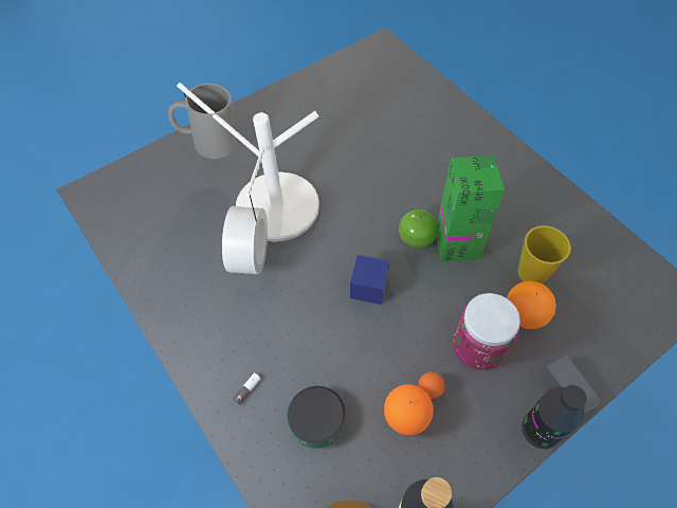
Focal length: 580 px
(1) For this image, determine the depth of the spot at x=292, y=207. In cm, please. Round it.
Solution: about 106 centimeters
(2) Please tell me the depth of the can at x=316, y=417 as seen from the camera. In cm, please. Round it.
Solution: about 84 centimeters
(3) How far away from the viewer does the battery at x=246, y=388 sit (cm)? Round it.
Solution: about 88 centimeters
